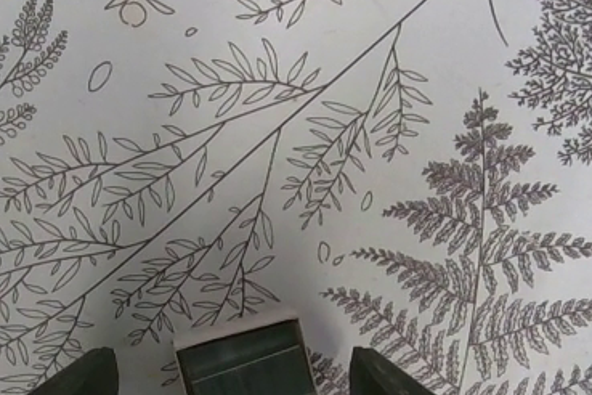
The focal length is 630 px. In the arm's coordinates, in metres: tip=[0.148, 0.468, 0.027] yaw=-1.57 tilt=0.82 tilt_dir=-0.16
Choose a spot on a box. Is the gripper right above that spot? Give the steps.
Box: pixel (246, 371)
Going straight down, the gripper lands at: (232, 362)
Offset right in the image: about 0.003 m
Offset up in the image: about -0.002 m
Image right, in the arm's axes = (cos(yaw), sin(yaw)) = (cos(-1.57), sin(-1.57)) = (0.001, -1.000)
Image up, in the arm's axes = (-sin(yaw), cos(yaw)) = (1.000, 0.001)
Move = offset right * image right + offset up * image up = 0.003 * (0.001, -1.000) + (-0.002) * (1.000, 0.001) = (-0.002, -0.003) m
Target = tip + move = (0.148, 0.468) + (-0.002, -0.003) = (0.146, 0.465) m
Distance to move = sqrt((-0.002)^2 + (-0.003)^2) = 0.004 m
Lined up (within 0.02 m)? 0.004 < 0.02, so yes
